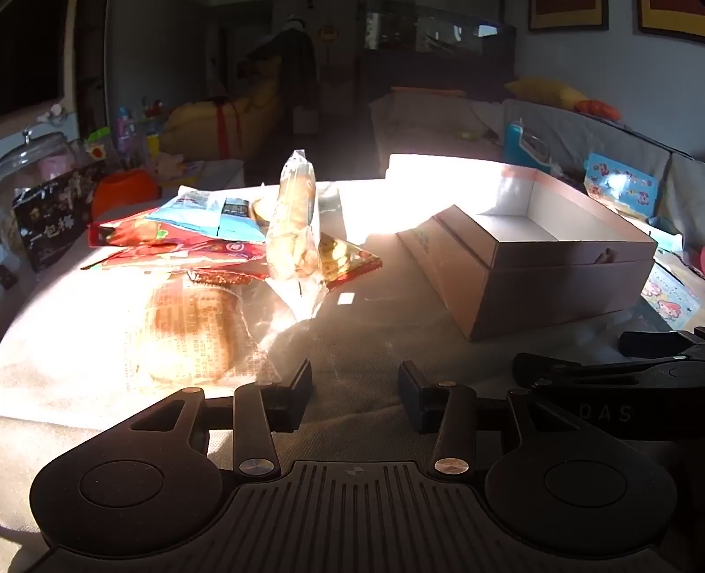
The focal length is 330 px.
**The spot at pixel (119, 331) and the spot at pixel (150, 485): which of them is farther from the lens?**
The spot at pixel (119, 331)

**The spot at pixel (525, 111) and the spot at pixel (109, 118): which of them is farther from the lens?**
The spot at pixel (109, 118)

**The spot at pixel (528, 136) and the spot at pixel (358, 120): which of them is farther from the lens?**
The spot at pixel (358, 120)

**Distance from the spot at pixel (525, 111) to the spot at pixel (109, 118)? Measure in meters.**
3.10 meters

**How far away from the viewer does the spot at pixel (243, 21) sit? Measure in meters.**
3.97 meters

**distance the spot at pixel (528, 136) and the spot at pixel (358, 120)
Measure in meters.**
1.18 meters

